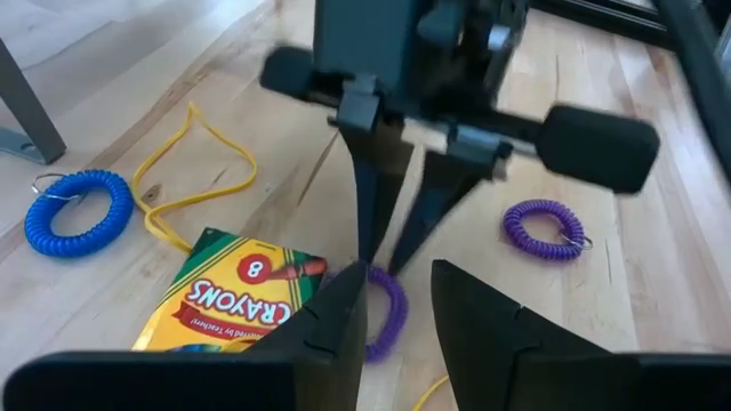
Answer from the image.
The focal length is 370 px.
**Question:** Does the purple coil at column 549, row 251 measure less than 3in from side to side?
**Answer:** Yes.

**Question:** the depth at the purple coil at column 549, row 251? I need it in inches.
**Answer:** 9.4in.

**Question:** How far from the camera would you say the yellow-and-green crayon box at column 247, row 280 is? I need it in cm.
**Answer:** 18.8cm.

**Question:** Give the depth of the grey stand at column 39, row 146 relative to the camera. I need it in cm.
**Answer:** 21.2cm.

